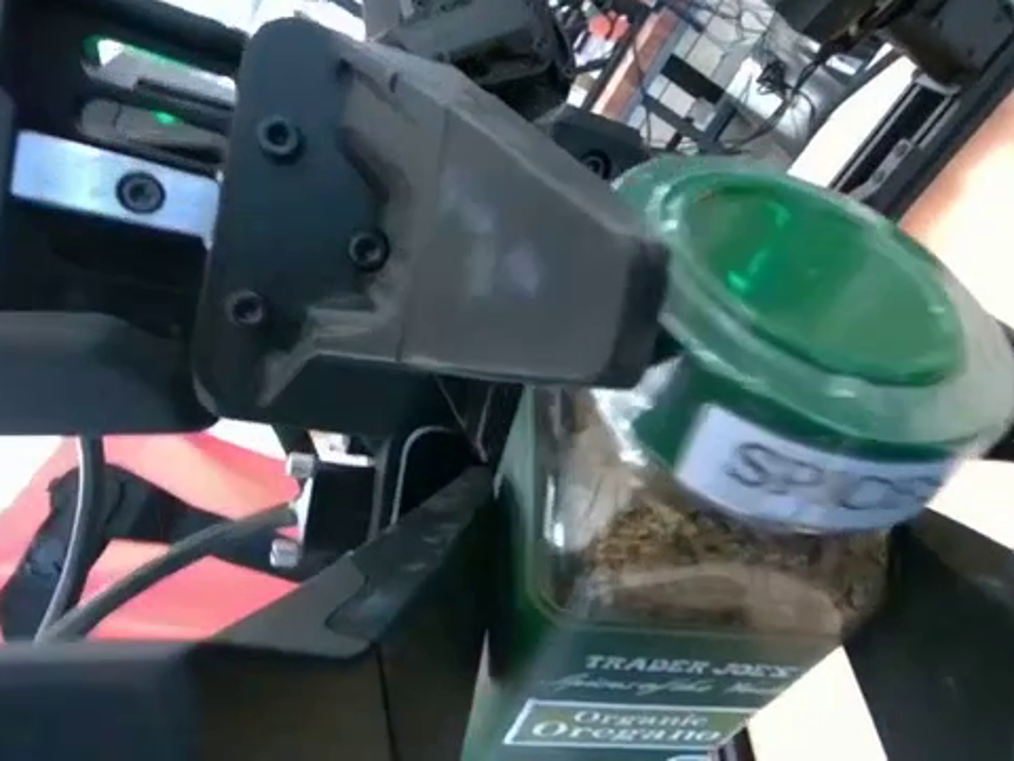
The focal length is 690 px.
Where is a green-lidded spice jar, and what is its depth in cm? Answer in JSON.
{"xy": [706, 489], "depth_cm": 6.7}
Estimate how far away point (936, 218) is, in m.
0.413
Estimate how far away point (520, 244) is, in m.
0.072
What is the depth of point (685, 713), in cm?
8.9
